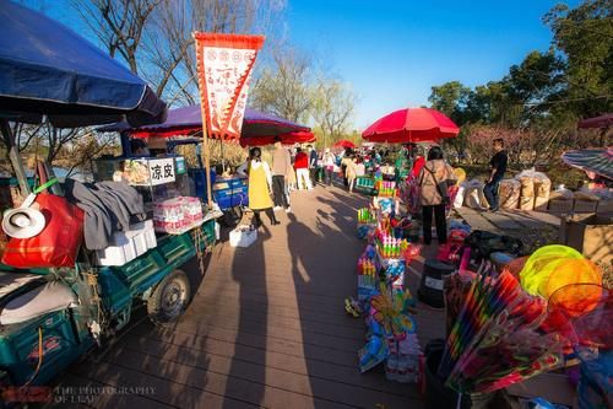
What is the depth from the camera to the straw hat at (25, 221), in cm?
177.3
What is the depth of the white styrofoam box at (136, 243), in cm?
260.5
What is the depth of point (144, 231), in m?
2.740
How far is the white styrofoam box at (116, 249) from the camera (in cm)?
237.5
